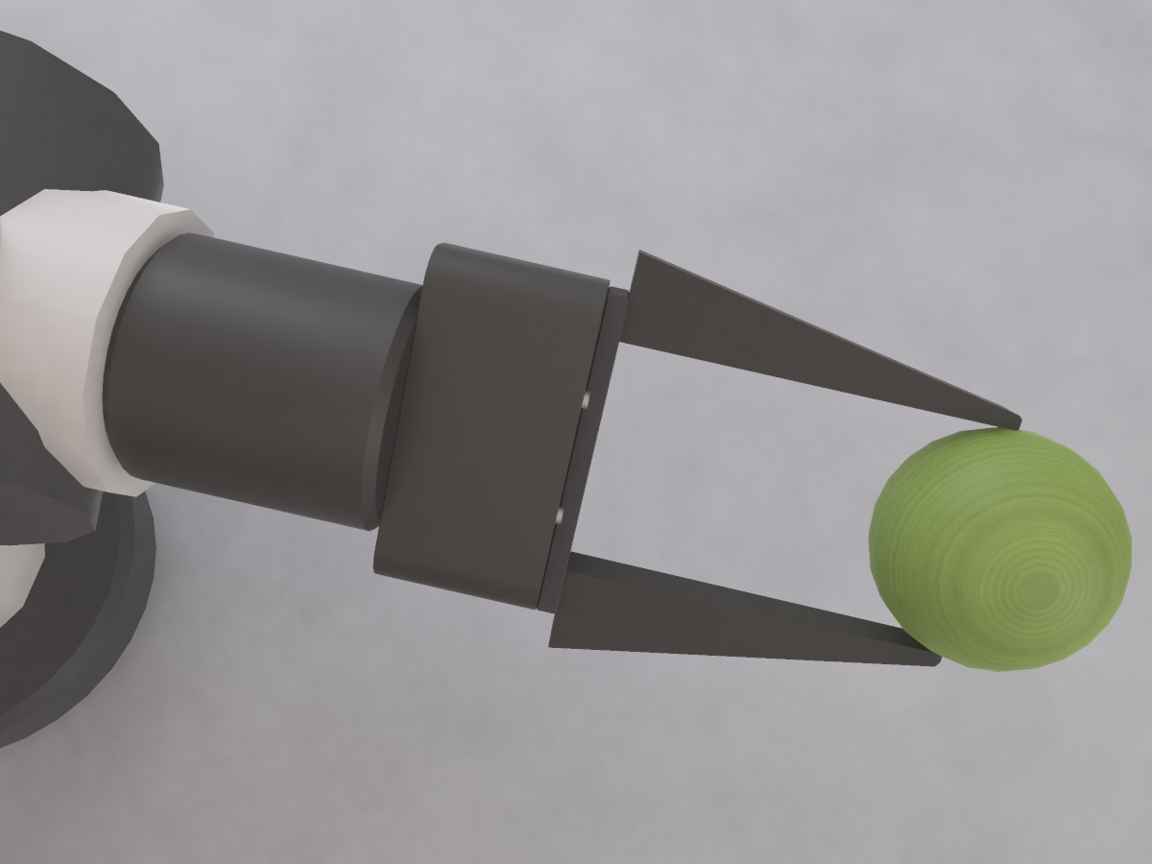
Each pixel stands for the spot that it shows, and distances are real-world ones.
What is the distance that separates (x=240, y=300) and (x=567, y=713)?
0.221m

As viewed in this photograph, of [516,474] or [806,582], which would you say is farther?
[806,582]

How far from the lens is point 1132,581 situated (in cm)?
43.9

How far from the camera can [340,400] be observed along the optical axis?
0.811 feet

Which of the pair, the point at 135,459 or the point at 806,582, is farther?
the point at 806,582

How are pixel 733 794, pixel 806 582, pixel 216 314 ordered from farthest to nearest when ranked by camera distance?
pixel 806 582, pixel 733 794, pixel 216 314

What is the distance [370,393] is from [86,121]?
119mm

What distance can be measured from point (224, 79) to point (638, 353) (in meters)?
0.241

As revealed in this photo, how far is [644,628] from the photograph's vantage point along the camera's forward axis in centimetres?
28.6

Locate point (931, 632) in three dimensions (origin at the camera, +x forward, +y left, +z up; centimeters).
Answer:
(26.4, -9.6, -5.4)

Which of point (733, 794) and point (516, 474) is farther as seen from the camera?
point (733, 794)

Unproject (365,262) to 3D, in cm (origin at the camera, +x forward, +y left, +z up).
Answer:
(45.0, 9.7, 7.8)

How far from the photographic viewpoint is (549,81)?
49.3cm

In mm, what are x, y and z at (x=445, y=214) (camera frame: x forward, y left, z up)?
(462, 61, 103)

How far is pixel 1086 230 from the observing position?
0.498 m

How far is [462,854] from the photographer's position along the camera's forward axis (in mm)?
374

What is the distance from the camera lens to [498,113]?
1.587 feet

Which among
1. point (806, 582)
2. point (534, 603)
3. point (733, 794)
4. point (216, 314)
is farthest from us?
point (806, 582)

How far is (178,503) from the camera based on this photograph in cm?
40.6

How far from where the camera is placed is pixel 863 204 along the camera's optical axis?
48.9cm

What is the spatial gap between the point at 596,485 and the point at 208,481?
196 millimetres

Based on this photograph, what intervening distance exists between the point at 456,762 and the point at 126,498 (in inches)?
6.39

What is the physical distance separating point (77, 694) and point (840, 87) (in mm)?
451
